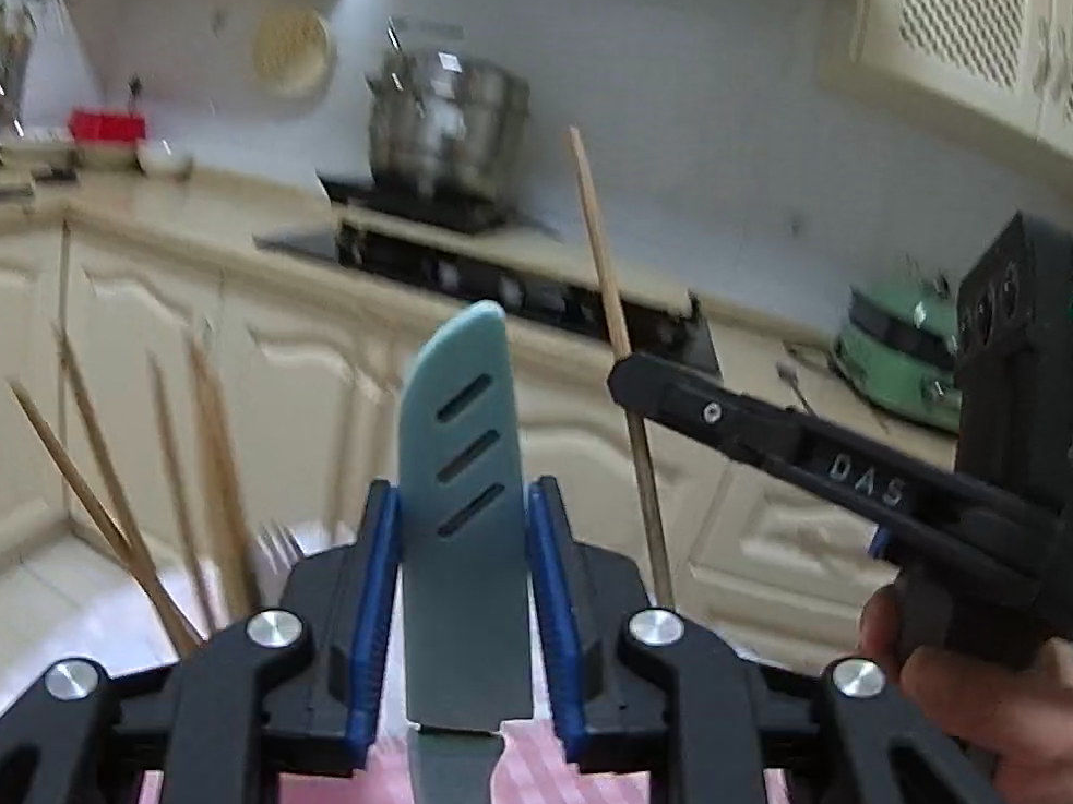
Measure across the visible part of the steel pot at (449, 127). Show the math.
Physical size ≈ 27.2 cm
Edges: (370, 117), (523, 131)
Size in pixels = √((523 − 370)² + (131 − 117)²) = 154 px
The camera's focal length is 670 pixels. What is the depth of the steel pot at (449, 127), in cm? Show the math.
Distance = focal length × physical size ÷ size in pixels = 670 × 27.2 ÷ 154 = 118.3 cm
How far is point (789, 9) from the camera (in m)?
1.167
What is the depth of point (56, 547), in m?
1.285
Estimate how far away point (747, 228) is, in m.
1.297
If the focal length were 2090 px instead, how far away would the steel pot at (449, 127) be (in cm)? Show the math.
Distance = focal length × physical size ÷ size in pixels = 2090 × 27.2 ÷ 154 = 369.1 cm
